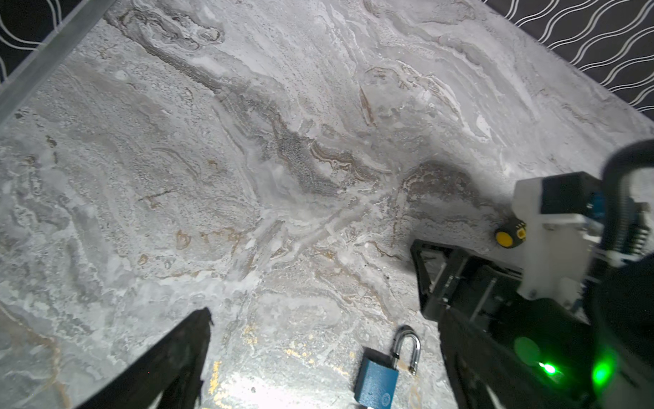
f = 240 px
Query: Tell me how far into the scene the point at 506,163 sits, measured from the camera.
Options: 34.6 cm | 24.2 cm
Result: 34.6 cm
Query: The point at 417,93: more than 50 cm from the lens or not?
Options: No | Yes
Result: No
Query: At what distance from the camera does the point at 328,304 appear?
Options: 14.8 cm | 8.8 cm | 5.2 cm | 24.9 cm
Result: 24.9 cm
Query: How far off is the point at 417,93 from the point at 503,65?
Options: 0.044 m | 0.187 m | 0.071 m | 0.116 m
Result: 0.187 m
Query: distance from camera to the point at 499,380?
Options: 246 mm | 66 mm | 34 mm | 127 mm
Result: 66 mm
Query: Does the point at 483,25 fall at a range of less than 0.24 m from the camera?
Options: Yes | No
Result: No
